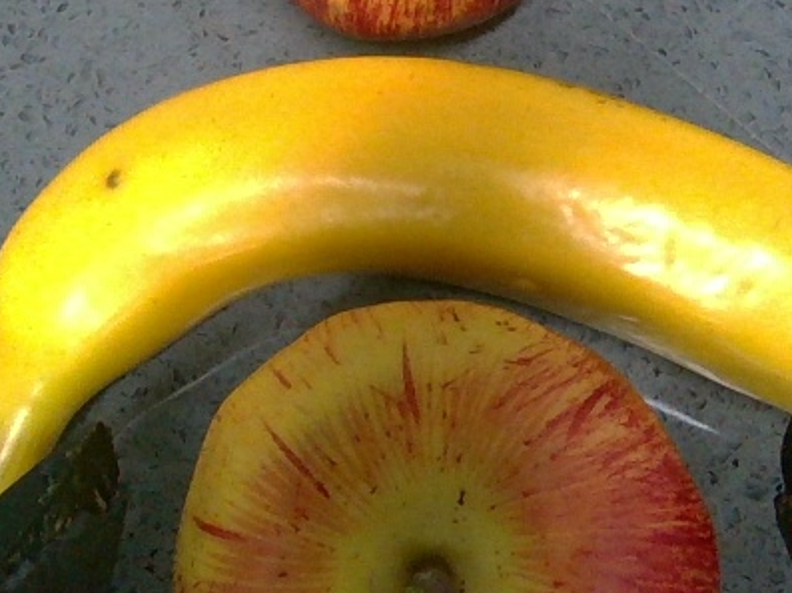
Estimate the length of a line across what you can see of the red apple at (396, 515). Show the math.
Actual size: about 6.2 cm
Endpoints: (182, 515), (707, 515)
Apparent size = 707 - 182 = 525 px
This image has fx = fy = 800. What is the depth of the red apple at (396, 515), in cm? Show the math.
Distance = focal length * actual size / apparent size = 800 * 6.2 / 525 = 9.4 cm
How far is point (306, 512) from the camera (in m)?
0.09
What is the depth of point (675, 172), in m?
0.13
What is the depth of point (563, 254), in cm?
13.0
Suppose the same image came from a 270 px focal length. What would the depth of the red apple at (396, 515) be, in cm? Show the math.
Distance = focal length * actual size / apparent size = 270 * 6.2 / 525 = 3.2 cm
